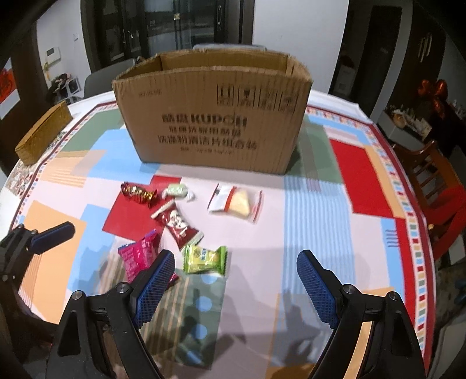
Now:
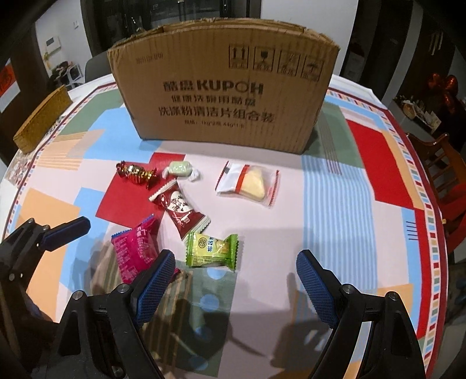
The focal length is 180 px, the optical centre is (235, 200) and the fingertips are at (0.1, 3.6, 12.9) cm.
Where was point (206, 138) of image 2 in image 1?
[199, 162]
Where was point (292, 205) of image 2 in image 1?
[274, 220]
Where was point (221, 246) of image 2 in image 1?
[212, 256]
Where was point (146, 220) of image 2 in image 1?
[148, 234]
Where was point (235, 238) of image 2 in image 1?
[224, 249]
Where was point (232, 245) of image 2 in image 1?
[222, 255]
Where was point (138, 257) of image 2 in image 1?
[143, 265]
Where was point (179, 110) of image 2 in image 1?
[175, 138]
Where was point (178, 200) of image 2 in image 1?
[176, 217]
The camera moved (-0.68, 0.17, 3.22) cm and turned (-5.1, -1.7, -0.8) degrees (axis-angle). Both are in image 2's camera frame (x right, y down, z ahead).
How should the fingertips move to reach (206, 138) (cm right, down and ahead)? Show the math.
Match in image 1: (199, 162)
Lens distortion: small
Without the rotation = (199, 162) rotated by (5.1, 1.7, 0.8) degrees = (204, 145)
Disparity in y = 145 − 138 = 7 px, too small to triangulate
Estimated depth ≈ 21.5 cm
Right of the camera ≈ -3.8 cm
Down from the camera ≈ -7.9 cm
From the fingertips = (right, down, depth) − fingertips = (-3.8, -7.9, 21.5) − (0.1, 3.6, 12.9) = (-3.9, -11.5, 8.6) cm
Would closing now pinch that exact spot? no
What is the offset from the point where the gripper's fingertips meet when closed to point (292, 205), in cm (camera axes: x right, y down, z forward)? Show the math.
Match in image 1: (274, 220)
Lens distortion: too large to triangulate
Estimated depth ≈ 18.2 cm
Right of the camera ≈ 6.0 cm
Down from the camera ≈ 0.4 cm
From the fingertips = (right, down, depth) − fingertips = (6.0, 0.4, 18.2) − (0.1, 3.6, 12.9) = (5.9, -3.2, 5.3) cm
Would closing now pinch that exact spot? no
